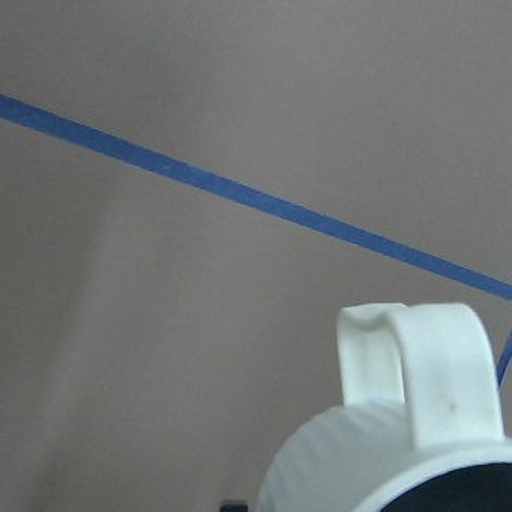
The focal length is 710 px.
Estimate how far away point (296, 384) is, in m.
0.41
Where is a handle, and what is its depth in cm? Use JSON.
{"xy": [422, 357], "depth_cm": 15.3}
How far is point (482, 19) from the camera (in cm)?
41.8
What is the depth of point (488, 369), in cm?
15.5
